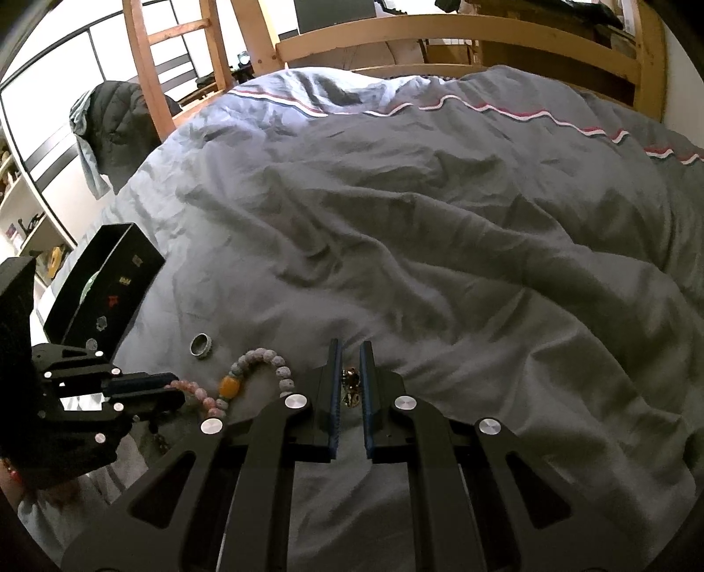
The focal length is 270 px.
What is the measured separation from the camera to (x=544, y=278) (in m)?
0.128

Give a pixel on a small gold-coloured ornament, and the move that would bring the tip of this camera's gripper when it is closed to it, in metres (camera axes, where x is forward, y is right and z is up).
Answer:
[351,387], offset (-0.018, -0.001, -0.008)

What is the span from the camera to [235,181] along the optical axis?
29.6 cm

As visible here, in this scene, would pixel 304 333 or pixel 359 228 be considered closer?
pixel 304 333

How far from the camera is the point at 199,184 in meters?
0.283

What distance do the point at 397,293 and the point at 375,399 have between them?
9.2 centimetres

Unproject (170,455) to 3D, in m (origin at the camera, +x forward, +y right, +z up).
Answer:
(0.050, -0.050, -0.046)

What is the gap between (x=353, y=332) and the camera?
0.161 metres

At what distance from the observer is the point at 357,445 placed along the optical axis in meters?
0.123

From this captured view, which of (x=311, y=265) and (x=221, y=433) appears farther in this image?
(x=311, y=265)

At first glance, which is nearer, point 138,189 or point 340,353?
point 340,353

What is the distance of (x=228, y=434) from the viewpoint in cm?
6.6

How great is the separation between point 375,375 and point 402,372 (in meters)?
0.048

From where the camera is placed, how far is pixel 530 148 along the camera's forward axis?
8.38 inches

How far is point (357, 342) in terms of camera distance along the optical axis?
0.515 ft

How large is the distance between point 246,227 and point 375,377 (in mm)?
193

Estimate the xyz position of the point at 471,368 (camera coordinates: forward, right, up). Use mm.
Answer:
(128, 62, -44)

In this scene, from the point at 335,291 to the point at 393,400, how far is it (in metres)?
0.112
